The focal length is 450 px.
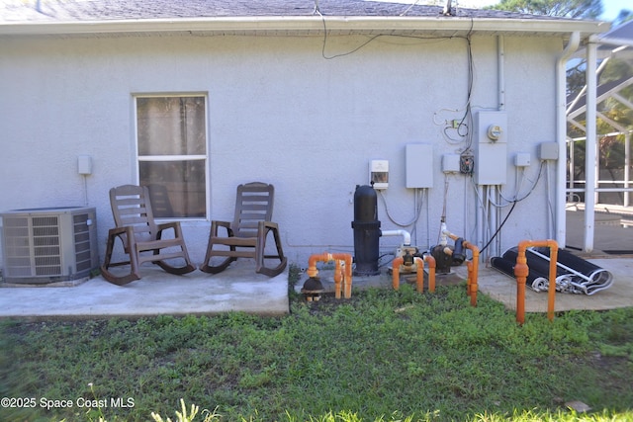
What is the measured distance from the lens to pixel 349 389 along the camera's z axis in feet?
8.89

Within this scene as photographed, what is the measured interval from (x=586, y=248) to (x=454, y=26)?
3.44 m

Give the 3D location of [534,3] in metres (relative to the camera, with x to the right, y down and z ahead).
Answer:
(8.70, -8.29, 17.78)

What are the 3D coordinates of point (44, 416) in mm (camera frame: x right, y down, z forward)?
(-1487, 1123, 2432)

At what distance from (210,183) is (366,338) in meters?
3.29

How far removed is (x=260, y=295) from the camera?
4371 millimetres

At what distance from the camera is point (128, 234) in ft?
15.6

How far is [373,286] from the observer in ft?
15.7

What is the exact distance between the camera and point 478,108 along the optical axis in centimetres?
589

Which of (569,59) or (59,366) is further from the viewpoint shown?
(569,59)

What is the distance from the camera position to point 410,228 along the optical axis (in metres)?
5.93

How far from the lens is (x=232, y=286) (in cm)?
476

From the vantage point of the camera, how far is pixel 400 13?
231 inches

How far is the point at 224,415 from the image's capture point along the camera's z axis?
2.46m

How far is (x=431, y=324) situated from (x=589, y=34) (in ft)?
14.8

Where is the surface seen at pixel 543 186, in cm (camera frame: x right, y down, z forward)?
(305, -33, 598)

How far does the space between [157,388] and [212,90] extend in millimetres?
4035

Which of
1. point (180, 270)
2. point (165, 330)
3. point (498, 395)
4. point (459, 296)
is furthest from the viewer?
point (180, 270)

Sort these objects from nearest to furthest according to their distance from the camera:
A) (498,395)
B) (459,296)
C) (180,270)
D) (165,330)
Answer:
(498,395) < (165,330) < (459,296) < (180,270)

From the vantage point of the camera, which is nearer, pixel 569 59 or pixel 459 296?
pixel 459 296

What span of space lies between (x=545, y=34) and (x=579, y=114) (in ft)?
10.6

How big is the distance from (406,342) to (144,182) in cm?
417

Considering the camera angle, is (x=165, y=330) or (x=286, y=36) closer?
(x=165, y=330)
